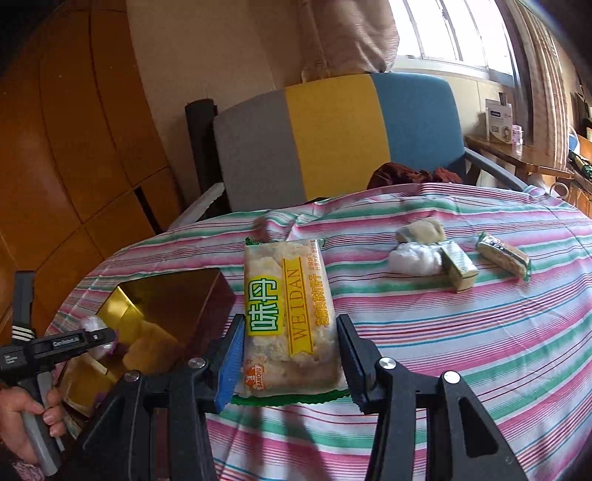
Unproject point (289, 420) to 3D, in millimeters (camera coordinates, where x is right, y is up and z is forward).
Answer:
(-1, -144, 165)

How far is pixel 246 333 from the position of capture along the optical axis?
105 millimetres

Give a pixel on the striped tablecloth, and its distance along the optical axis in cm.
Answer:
[463, 352], 16.7 cm

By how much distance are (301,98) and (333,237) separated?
743 mm

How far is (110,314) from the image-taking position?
332 millimetres

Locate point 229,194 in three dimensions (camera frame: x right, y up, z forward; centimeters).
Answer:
(-29.0, 30.7, 102.9)

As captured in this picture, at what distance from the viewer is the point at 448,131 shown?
0.670 meters

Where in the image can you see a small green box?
(459, 270)

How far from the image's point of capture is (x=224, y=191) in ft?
3.386

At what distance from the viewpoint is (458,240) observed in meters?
0.296

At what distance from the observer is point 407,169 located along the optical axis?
22.91 inches

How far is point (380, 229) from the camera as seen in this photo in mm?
361

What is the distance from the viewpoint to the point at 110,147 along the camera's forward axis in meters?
0.786

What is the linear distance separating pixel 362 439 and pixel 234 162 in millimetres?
1058

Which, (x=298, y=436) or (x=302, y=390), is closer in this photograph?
(x=302, y=390)

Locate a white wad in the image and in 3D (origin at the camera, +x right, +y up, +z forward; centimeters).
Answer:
(414,261), at (15.1, -0.3, 24.6)

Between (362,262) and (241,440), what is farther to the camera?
(362,262)

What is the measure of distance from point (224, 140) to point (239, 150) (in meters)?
0.100

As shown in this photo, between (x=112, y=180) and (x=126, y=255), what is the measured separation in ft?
1.877

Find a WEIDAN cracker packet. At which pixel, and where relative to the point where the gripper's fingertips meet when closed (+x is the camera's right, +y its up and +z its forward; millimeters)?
(289, 315), offset (-2, 9, -19)

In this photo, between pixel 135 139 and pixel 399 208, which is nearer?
pixel 399 208

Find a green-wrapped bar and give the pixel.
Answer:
(503, 255)
